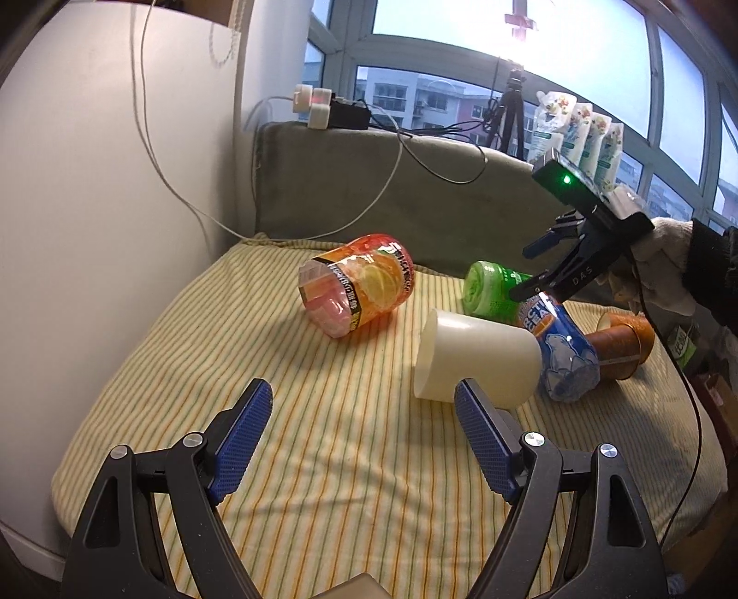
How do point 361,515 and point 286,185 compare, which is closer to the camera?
point 361,515
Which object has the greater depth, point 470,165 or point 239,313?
point 470,165
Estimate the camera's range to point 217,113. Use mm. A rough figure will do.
326 mm
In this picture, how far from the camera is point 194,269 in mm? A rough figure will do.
390 mm
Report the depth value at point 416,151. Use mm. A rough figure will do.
373 mm
